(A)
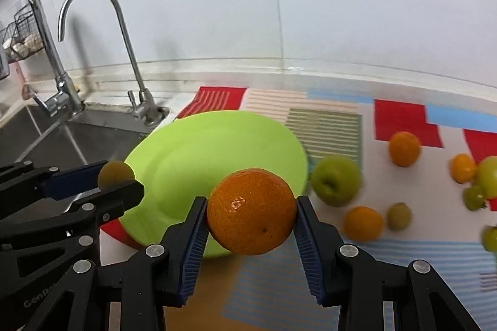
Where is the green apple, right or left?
right
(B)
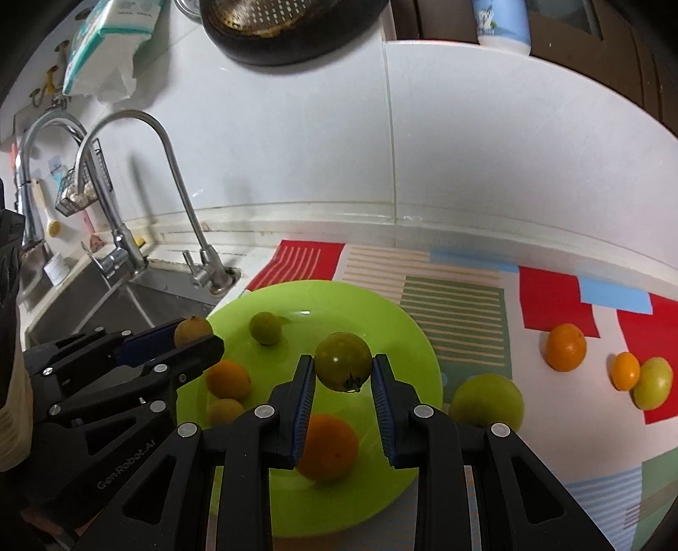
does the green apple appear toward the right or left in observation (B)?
right
